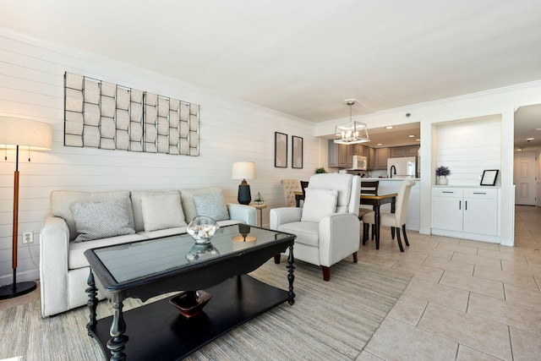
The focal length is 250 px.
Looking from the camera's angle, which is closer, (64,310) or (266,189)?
(64,310)

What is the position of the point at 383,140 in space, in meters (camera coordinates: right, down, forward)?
(3.51, -1.23, 7.74)

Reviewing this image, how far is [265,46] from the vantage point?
105 inches

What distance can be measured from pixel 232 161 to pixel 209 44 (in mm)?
2065

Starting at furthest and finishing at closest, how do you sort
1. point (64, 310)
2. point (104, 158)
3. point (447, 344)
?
point (104, 158) > point (64, 310) > point (447, 344)

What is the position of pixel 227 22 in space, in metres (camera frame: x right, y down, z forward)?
(-0.39, -1.45, 2.28)

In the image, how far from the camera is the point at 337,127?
450 cm

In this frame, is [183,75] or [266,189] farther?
[266,189]

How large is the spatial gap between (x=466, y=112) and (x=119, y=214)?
5312 mm

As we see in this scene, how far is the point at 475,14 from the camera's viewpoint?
7.04 ft

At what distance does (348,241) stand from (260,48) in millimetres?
2346

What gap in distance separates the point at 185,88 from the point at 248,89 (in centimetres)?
94

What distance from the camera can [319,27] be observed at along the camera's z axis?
7.69ft

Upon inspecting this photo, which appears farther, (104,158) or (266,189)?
(266,189)

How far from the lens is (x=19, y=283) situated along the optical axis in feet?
7.95

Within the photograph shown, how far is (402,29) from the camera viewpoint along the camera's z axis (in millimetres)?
2352

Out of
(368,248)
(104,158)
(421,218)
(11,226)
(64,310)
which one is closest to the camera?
(64,310)

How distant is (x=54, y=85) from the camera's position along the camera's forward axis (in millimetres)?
2672

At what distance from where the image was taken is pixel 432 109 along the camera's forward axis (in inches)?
178

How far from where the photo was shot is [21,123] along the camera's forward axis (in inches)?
83.9

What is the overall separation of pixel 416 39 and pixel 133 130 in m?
3.40

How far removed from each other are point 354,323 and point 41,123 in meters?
3.16

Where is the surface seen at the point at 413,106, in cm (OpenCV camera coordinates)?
(271, -139, 471)
